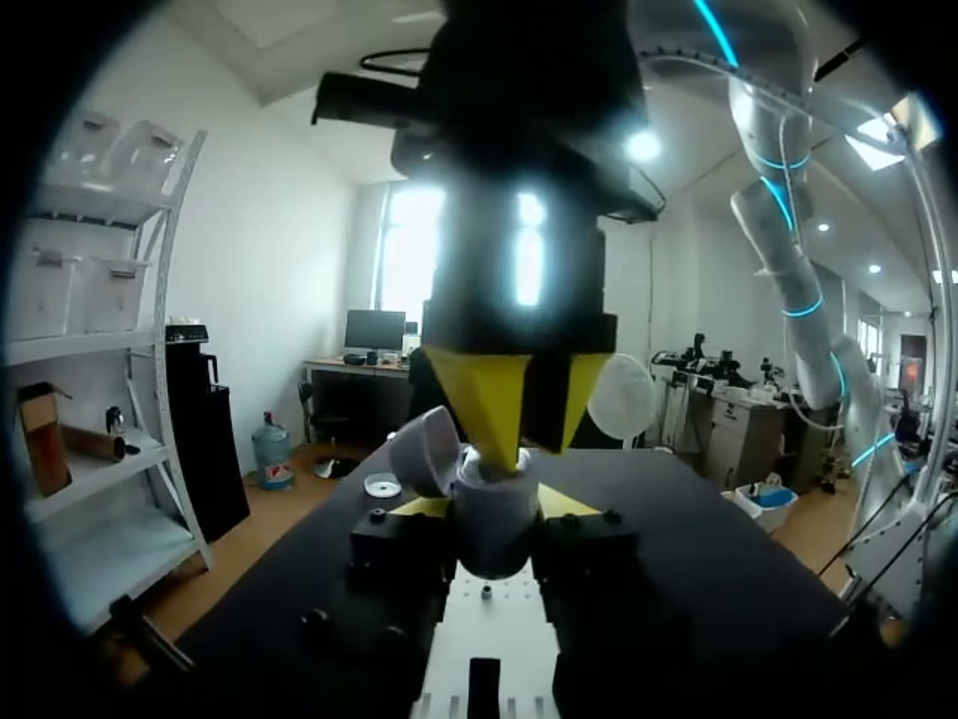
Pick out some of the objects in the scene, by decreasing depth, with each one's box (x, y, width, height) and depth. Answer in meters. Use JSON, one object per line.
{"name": "computer monitor", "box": [344, 310, 62, 41], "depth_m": 2.532}
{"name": "wooden desk", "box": [304, 358, 105, 21], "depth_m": 2.084}
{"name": "black office chair", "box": [298, 382, 51, 63], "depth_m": 1.822}
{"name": "blue water jug", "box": [251, 412, 42, 78], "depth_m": 1.468}
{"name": "white round fan", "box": [587, 354, 70, 86], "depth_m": 1.213}

